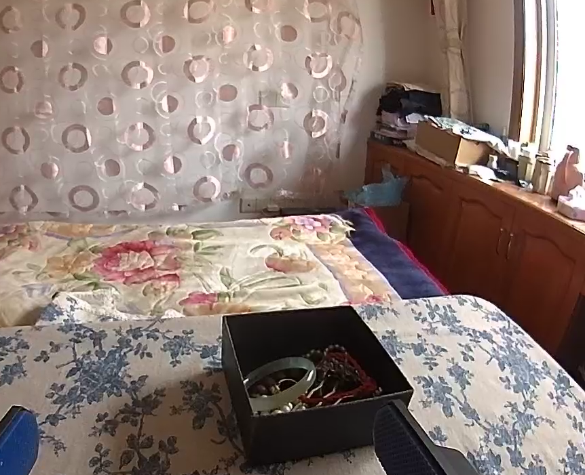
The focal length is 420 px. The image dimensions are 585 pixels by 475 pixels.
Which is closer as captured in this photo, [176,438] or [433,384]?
[176,438]

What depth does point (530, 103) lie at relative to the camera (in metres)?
1.808

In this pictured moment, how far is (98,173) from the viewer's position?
1.969 metres

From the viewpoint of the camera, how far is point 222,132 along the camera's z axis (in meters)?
2.137

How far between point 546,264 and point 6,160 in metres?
2.462

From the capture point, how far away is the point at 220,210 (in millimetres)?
2283

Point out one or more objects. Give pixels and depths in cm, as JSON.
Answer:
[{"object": "black box", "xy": [317, 433], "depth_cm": 27.9}, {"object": "jewelry", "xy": [305, 379], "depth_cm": 31.6}]

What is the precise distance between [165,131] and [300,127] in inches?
28.36

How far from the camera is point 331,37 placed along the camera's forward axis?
2118 mm

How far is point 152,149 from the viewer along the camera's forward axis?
2.033m

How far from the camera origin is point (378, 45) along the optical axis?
2.241 meters

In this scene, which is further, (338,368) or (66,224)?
(66,224)

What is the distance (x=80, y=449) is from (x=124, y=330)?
0.169 metres

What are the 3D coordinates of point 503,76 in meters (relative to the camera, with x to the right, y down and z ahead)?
(1.129, -0.848, 1.865)

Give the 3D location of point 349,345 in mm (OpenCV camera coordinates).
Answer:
(58, 102, 394)

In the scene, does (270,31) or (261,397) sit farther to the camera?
(270,31)

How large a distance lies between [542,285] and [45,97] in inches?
91.51

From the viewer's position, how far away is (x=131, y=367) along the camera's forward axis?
14.32 inches
